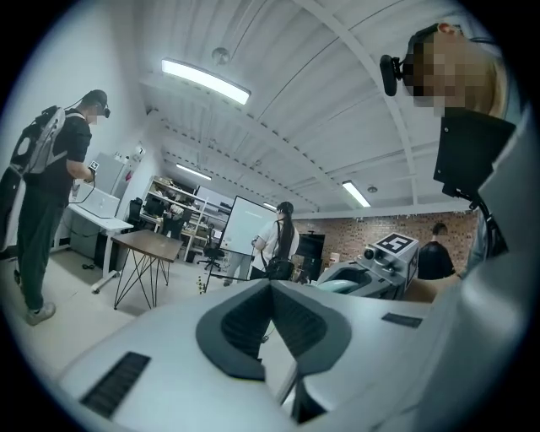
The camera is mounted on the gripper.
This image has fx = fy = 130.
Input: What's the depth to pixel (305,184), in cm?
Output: 406.1
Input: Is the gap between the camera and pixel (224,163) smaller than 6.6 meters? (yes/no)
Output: Yes.
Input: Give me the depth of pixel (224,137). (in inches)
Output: 109.2
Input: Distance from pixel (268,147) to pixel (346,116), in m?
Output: 1.783
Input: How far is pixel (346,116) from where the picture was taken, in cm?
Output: 157.3
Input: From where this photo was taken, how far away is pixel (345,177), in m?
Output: 3.073
